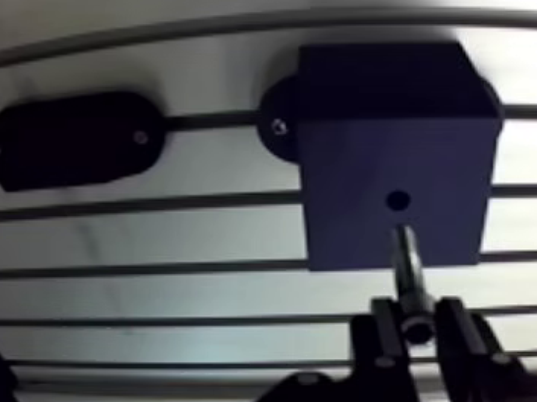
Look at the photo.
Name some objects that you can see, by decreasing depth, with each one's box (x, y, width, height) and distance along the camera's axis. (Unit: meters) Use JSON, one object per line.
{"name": "black oval plastic part", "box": [256, 75, 42, 88], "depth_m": 0.268}
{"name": "dark blue box", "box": [297, 43, 205, 228], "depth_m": 0.205}

